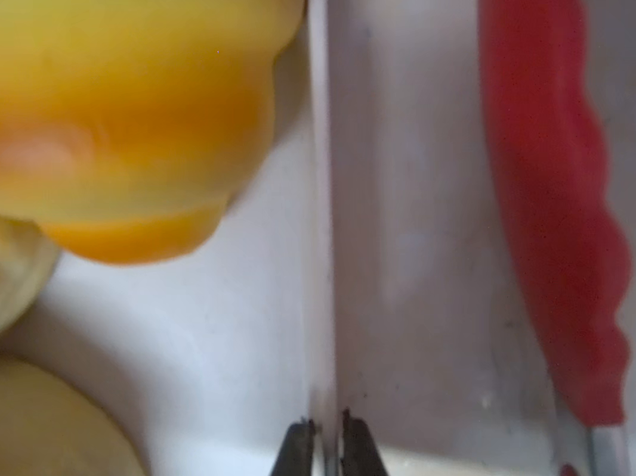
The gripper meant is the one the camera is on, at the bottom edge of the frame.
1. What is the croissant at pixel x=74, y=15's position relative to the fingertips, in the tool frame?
left by 3.3 cm; up by 8.7 cm; back by 0.4 cm
